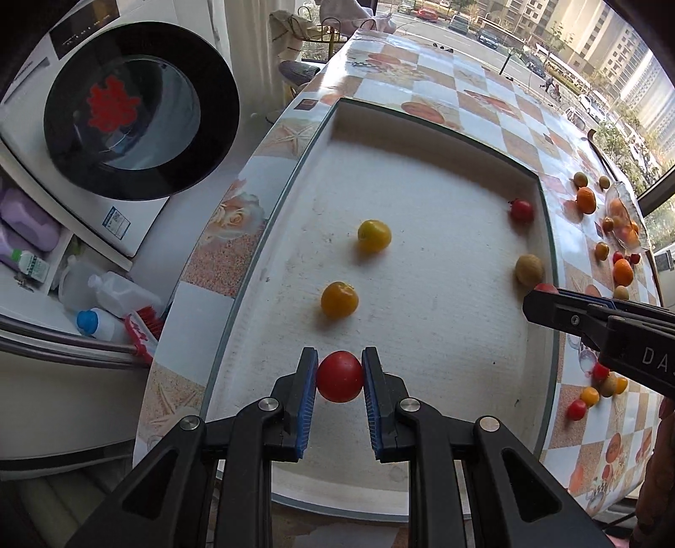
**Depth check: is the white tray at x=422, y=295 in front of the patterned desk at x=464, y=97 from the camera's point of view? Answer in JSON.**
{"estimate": true}

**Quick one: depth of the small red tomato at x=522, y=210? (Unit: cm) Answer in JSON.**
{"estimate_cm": 18.7}

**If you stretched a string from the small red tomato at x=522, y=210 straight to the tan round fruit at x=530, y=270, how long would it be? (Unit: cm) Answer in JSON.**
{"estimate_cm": 6.5}

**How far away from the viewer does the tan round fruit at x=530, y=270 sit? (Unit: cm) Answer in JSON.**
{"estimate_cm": 16.3}

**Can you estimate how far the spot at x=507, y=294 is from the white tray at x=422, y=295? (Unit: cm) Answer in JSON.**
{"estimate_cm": 7.7}

